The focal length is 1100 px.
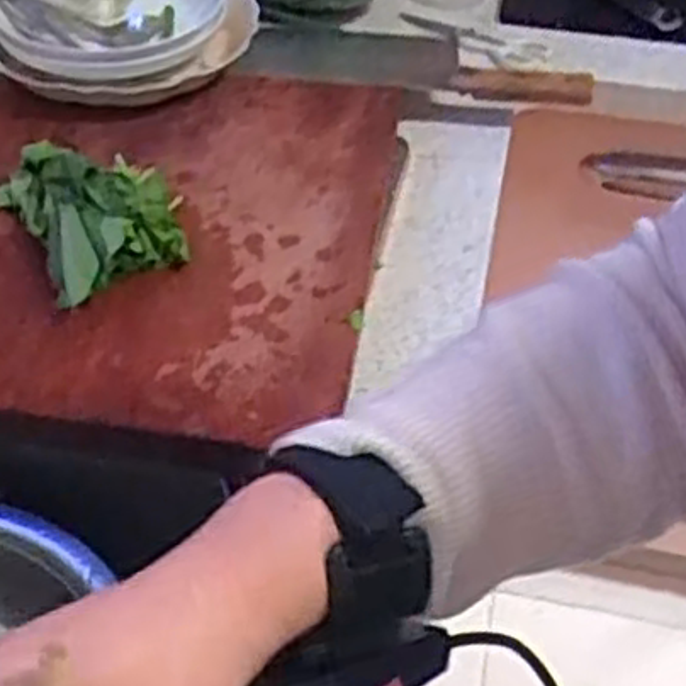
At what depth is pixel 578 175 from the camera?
3.658 feet

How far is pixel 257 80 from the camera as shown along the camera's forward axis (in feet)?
2.989

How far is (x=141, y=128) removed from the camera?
849 mm

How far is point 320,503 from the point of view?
1.076ft

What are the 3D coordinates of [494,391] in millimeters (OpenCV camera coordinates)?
(48, 15, 356)

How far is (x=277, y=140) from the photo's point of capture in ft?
2.817

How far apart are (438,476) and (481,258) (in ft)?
1.657

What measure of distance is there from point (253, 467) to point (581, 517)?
1.053ft

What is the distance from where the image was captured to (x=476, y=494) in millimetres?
342

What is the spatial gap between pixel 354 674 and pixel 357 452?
0.256 ft

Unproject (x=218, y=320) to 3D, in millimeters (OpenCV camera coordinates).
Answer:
(-81, -15, 702)

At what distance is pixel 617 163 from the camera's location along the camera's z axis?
112.0 cm

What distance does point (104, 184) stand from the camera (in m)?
0.727

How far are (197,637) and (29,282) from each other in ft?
1.502

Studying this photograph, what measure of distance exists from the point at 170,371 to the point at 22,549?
0.173 metres

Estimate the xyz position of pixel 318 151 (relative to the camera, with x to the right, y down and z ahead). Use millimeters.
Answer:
(-20, -149, 851)

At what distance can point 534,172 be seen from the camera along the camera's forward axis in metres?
1.097
